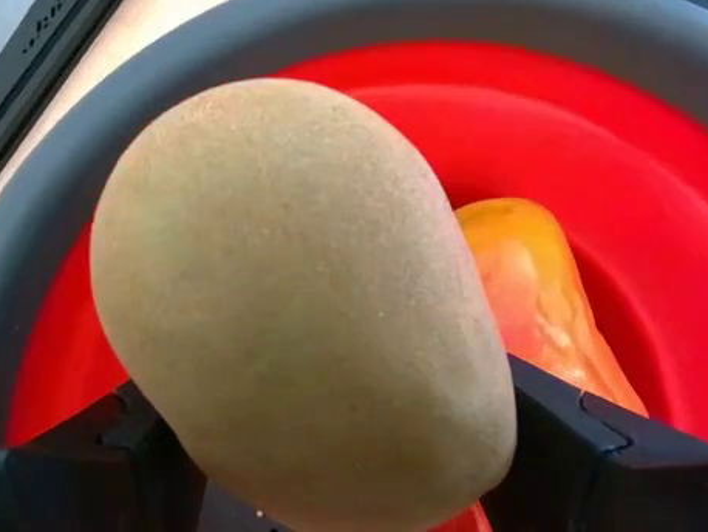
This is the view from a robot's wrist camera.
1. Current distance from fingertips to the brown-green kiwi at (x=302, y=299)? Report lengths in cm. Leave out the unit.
5.1
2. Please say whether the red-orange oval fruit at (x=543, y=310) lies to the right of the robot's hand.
yes
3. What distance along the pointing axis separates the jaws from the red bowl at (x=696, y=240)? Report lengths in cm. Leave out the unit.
2.2
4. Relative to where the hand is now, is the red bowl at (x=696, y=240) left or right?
right
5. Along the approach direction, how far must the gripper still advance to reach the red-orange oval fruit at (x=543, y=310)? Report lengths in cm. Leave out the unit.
0.7
